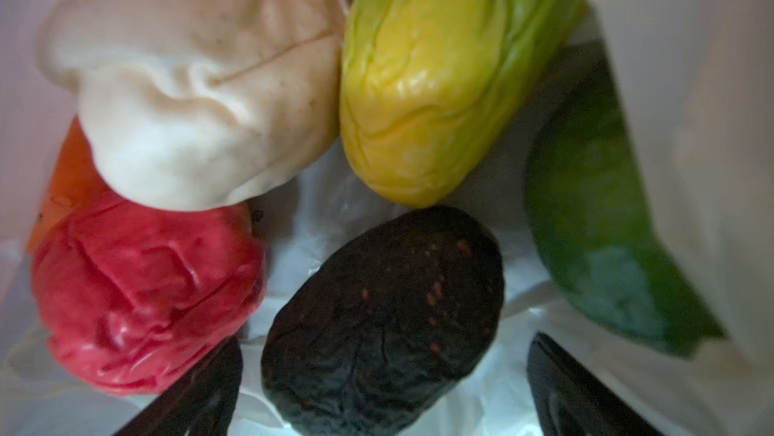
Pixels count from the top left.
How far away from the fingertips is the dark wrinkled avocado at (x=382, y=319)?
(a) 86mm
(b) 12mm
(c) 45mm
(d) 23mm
(d)
